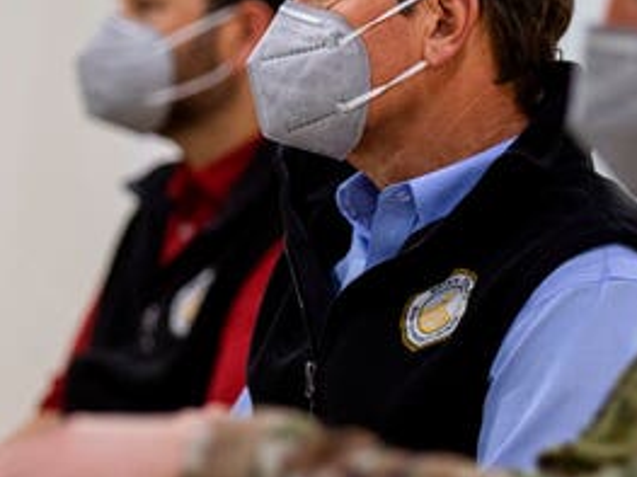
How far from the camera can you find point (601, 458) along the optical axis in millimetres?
2512

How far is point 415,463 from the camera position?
6.75 ft

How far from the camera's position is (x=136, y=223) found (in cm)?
619

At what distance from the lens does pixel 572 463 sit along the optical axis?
2.55m

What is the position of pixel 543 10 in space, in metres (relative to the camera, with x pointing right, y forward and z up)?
(0.23, 3.92, 0.23)

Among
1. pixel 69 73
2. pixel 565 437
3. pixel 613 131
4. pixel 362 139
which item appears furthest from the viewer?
pixel 69 73

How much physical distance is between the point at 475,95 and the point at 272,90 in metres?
0.21

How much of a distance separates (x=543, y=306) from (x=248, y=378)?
2.16ft

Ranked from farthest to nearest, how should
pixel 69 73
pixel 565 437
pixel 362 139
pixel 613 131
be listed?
pixel 69 73 → pixel 362 139 → pixel 565 437 → pixel 613 131

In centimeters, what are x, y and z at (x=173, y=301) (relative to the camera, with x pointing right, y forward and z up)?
(-21, 572, -9)

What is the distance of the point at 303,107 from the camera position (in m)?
3.94

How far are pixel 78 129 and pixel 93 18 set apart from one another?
0.85 feet

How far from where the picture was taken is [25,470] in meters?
2.14

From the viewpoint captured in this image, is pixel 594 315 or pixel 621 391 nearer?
pixel 621 391

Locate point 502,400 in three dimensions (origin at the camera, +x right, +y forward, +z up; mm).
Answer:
(165, 3511, -145)

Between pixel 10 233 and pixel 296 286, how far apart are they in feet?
16.7

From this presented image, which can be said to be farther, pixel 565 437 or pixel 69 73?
pixel 69 73

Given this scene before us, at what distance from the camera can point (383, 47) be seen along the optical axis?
394cm

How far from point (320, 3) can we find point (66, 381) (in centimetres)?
210

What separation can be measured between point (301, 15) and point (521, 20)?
23cm

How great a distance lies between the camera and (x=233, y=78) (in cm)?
604

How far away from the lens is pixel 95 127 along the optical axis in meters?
9.03

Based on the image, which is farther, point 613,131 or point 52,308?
point 52,308
